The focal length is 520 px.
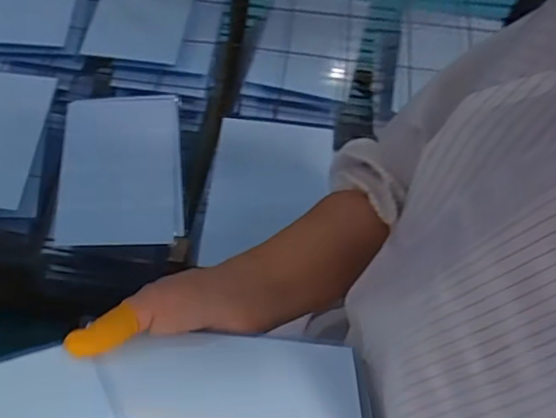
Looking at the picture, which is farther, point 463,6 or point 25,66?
point 463,6

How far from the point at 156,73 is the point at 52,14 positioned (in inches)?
13.17

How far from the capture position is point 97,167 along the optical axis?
2.611 feet

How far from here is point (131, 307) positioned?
31.1 centimetres

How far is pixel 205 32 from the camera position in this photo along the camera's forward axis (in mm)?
1026

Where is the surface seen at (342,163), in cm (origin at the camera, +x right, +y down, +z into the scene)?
(4.4, -3.3, 44.0)

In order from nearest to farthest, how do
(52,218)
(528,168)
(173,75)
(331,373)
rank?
(528,168) < (331,373) < (52,218) < (173,75)

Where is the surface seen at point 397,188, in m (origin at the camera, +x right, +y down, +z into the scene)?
(0.075, -0.011, 0.390)

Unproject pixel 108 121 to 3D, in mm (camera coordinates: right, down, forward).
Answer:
(-279, -142, 840)

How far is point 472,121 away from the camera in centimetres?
26.1

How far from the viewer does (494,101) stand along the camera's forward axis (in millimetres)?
253

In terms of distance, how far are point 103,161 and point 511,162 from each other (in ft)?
2.19

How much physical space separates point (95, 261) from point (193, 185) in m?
0.34

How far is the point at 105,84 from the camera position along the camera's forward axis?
3.078 feet

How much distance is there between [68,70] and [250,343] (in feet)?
2.75

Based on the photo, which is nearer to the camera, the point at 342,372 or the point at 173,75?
the point at 342,372

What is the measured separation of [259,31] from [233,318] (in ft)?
2.59

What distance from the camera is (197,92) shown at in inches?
37.62

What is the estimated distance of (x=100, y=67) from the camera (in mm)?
946

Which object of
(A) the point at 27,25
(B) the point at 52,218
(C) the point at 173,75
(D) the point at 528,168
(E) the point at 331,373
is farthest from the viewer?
(A) the point at 27,25

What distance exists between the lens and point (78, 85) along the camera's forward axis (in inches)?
36.22

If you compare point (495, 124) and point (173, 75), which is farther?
point (173, 75)

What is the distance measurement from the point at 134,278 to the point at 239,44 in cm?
47.5
